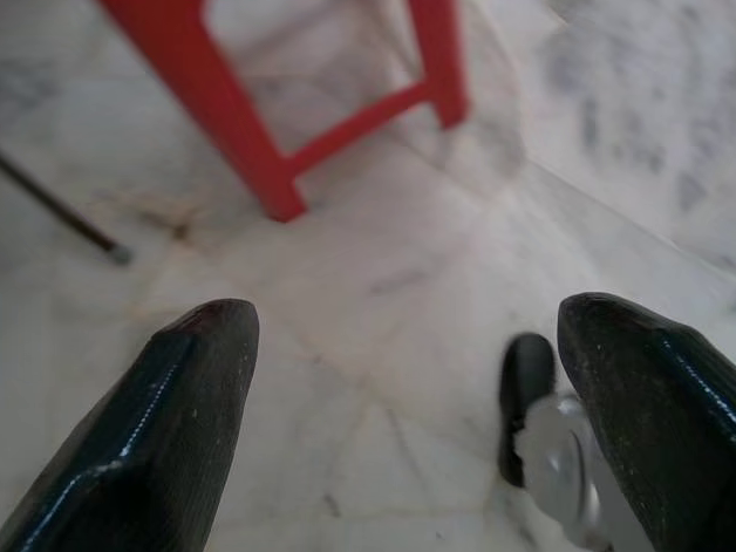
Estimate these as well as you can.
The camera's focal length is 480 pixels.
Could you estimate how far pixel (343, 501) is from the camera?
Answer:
around 643 mm
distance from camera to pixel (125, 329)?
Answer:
around 815 mm
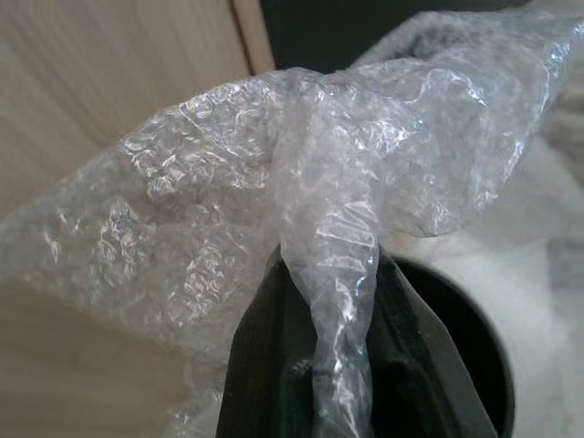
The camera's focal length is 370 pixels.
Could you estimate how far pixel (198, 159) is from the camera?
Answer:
around 117 mm
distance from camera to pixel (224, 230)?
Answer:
around 118 mm
